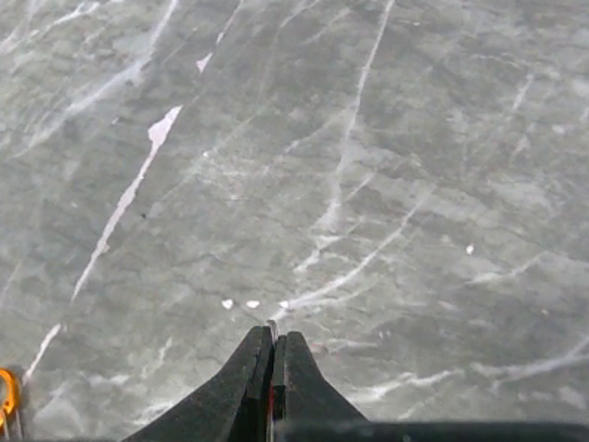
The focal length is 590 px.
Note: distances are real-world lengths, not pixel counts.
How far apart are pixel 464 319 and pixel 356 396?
0.160ft

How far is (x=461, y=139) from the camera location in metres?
0.234

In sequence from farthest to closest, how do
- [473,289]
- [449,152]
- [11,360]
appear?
[11,360], [449,152], [473,289]

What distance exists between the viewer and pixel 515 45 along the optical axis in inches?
9.50

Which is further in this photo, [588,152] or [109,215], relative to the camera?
[109,215]

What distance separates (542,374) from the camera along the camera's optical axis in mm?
197

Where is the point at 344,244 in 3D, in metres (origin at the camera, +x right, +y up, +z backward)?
(0.020, -0.010, -0.233)

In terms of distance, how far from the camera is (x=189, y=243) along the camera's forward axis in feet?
0.827

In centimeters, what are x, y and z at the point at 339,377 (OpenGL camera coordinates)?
(1.7, -5.9, -21.6)

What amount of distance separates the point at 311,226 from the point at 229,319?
0.050 m

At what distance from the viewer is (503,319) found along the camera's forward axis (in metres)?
0.207

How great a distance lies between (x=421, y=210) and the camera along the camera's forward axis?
229 millimetres

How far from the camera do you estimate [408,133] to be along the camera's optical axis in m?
0.241

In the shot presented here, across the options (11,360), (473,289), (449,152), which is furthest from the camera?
(11,360)

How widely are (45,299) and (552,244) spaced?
0.705ft

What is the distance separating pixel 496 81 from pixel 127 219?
0.168 m

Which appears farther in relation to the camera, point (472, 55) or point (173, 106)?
point (173, 106)

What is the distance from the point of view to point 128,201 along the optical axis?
26.8cm

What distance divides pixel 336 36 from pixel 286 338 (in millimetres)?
173

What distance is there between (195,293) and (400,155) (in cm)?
10.2

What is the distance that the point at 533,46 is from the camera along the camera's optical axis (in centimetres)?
23.9

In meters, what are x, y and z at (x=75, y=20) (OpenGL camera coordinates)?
(-0.115, 0.104, -0.315)
